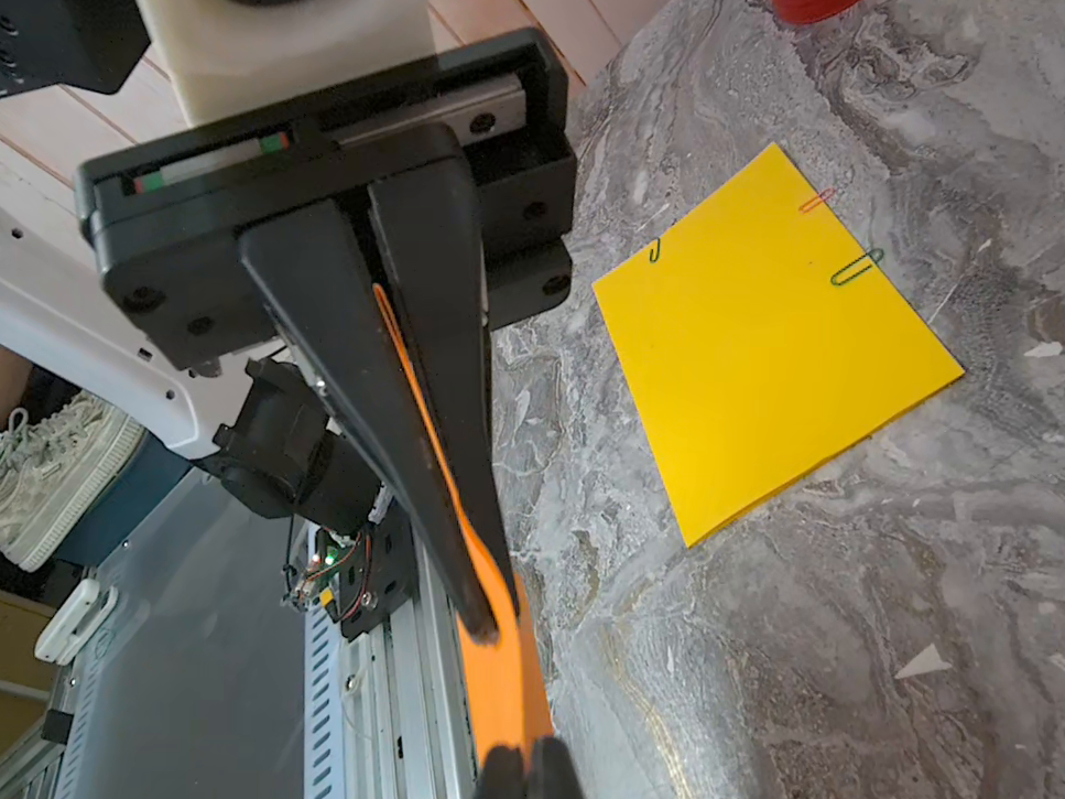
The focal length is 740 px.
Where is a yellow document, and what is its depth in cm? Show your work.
Position in the image: (775, 348)
Edges: (636, 406), (874, 256)
Size in pixels = sqrt((874 - 636)^2 + (406 - 256)^2) = 281 px
Actual size: about 15.3 cm
Depth = focal length * actual size / size in pixels = 740 * 15.3 / 281 = 40.3 cm
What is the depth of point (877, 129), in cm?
43.0
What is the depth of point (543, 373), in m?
0.53
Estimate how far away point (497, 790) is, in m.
0.08
